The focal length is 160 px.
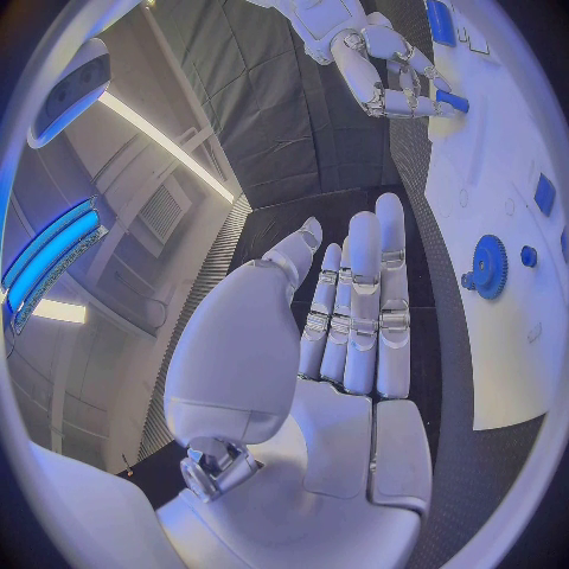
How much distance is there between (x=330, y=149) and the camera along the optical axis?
3.288 ft

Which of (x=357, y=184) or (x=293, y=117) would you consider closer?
(x=293, y=117)

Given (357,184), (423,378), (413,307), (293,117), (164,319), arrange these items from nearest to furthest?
(423,378) → (413,307) → (293,117) → (357,184) → (164,319)

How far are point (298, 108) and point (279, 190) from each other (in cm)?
58.8

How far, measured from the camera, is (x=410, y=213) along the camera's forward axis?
876mm

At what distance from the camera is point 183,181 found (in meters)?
1.71

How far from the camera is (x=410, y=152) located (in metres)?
0.33

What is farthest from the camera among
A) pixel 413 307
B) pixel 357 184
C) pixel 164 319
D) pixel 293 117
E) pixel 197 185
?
pixel 197 185

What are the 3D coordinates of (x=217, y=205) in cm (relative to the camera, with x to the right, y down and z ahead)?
(-100.0, -91.3, 207.3)

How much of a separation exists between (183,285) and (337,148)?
6.010 feet

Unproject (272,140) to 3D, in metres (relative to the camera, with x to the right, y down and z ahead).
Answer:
(-0.117, -0.887, 1.043)

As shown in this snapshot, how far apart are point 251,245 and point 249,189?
479mm

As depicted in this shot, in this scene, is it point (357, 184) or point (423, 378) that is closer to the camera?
point (423, 378)

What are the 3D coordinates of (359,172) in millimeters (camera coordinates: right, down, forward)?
(557, -695, 1053)

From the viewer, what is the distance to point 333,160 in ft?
3.44

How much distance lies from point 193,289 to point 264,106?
140.6cm

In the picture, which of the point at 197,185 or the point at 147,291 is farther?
the point at 197,185

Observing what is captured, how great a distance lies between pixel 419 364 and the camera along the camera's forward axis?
0.56 m

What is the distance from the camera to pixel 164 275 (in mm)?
1515

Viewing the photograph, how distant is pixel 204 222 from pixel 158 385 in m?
1.65

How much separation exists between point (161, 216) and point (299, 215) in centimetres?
163.9

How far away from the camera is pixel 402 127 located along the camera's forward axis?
13.91 inches

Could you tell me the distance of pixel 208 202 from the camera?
2.02 m
